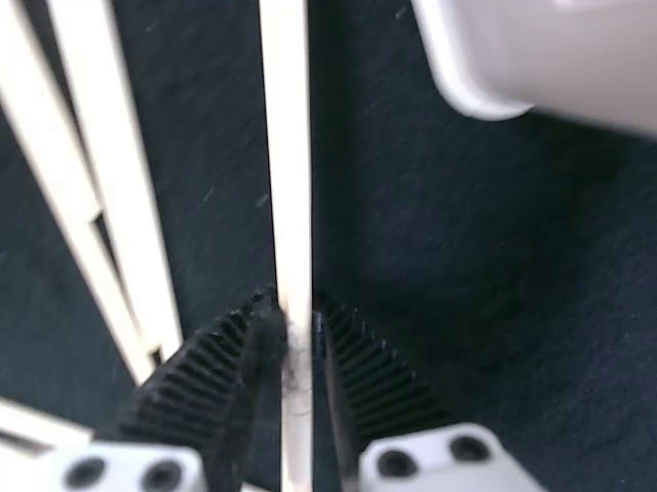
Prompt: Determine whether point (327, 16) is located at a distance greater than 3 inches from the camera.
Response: yes

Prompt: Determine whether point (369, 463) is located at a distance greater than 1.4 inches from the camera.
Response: yes

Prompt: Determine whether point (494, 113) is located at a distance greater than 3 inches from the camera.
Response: yes

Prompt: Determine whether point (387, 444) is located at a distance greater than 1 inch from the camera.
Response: yes

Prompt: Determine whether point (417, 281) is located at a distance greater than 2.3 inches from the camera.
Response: yes

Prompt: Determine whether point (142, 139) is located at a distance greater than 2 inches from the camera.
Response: yes

